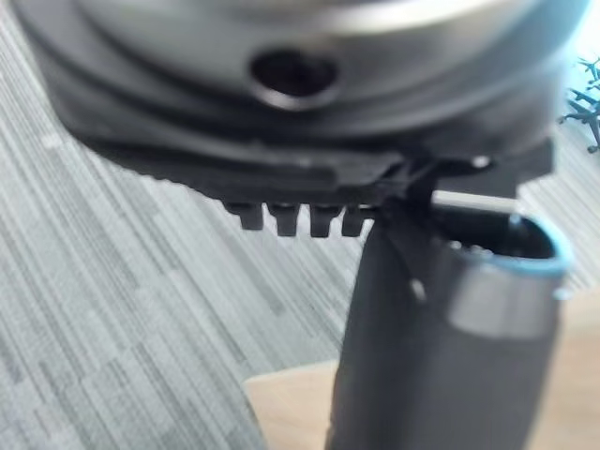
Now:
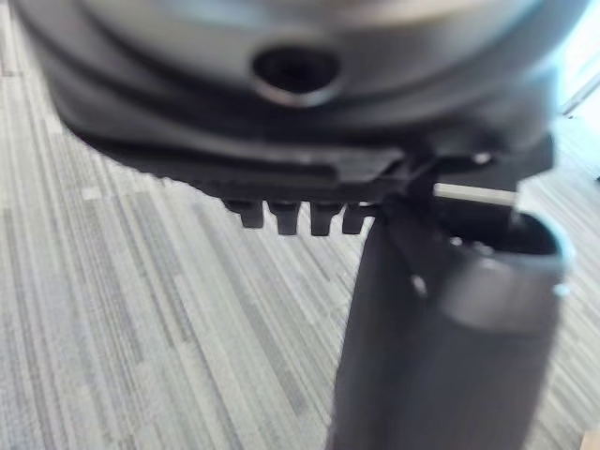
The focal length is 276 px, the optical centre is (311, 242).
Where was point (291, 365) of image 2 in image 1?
[269, 281]
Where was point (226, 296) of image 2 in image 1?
[204, 230]
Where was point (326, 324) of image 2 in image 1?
[297, 248]
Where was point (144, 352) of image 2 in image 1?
[139, 280]
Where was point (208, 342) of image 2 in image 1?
[194, 269]
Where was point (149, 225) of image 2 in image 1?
[117, 169]
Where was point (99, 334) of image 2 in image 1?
[94, 269]
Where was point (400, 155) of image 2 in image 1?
on the gripper
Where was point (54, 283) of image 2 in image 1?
[40, 229]
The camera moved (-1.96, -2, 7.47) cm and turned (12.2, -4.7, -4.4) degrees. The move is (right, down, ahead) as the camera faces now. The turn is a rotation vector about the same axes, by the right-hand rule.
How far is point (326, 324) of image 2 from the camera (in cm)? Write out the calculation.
In image 1: (297, 248)
Lens distortion: small
With the camera's turn undone = (297, 248) rotated by (-12.2, 4.7, 4.4) degrees = (317, 308)
Parallax in y = 308 - 324 = -16 px
Pixels from centre = 308 - 242 = 66 px
Depth = (focal length * move down - pixels from centre * move ahead) / parallax = (276 * (-2) - 66 * 7.47) / (-16) = (-552 - 493.02) / (-16) = -1045.02 / (-16) = 65.3 cm
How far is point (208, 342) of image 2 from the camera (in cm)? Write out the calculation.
In image 1: (194, 269)
Lens distortion: small
With the camera's turn undone = (194, 269) rotated by (-12.2, 4.7, 4.4) degrees = (212, 320)
Parallax in y = 320 - 342 = -22 px
Pixels from centre = 320 - 242 = 78 px
Depth = (focal length * move down - pixels from centre * move ahead) / parallax = (276 * (-2) - 78 * 7.47) / (-22) = (-552 - 582.66) / (-22) = -1134.66 / (-22) = 51.6 cm
